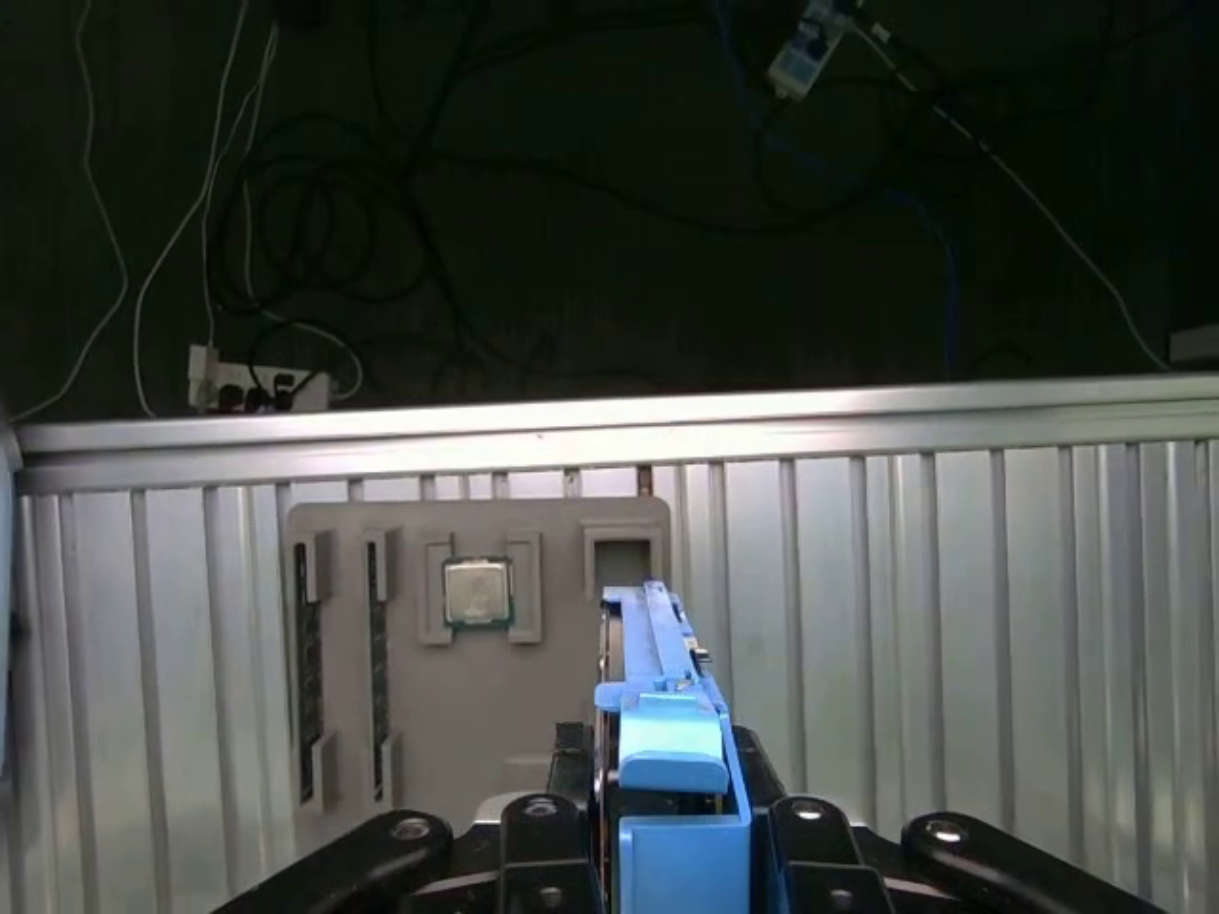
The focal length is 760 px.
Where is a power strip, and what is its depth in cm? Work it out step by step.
Location: (221, 385)
Edges: (189, 378), (330, 378)
Apparent size = 330 - 189 = 141 px
True size: about 22.0 cm
Depth = focal length * true size / apparent size = 760 * 22.0 / 141 = 118.6 cm
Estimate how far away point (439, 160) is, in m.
1.240
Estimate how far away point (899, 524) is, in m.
0.425
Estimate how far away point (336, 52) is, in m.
1.232
